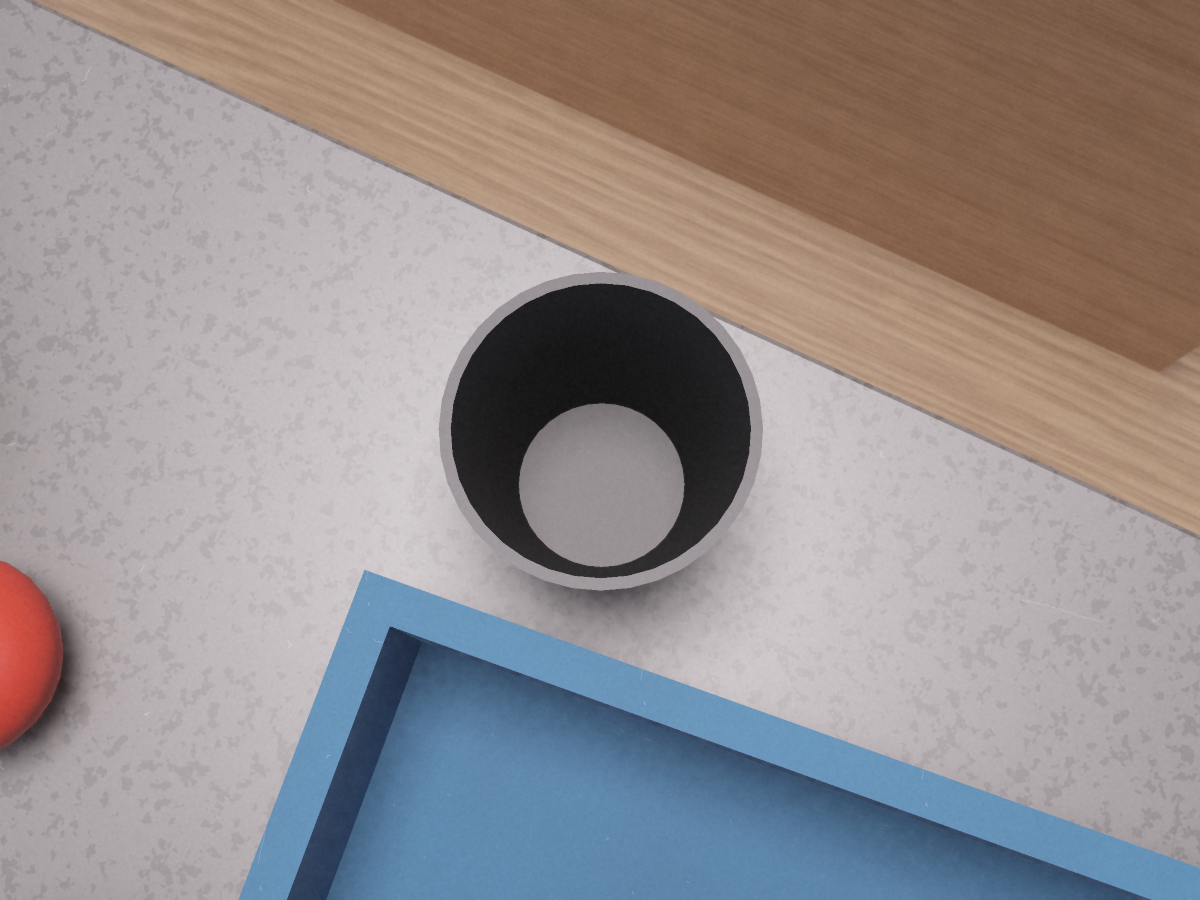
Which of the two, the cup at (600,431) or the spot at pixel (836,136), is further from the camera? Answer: The spot at pixel (836,136).
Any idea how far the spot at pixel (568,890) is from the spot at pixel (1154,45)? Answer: 616 millimeters.
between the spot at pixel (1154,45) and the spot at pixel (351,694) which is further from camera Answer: The spot at pixel (1154,45).
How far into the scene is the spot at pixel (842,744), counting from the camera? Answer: 395 millimeters.
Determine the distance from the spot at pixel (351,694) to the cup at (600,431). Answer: 125 millimeters.
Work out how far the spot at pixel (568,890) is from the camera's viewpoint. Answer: 458 millimeters.
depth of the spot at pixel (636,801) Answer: 463 millimeters.
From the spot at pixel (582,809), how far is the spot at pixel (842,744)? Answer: 100 millimeters.
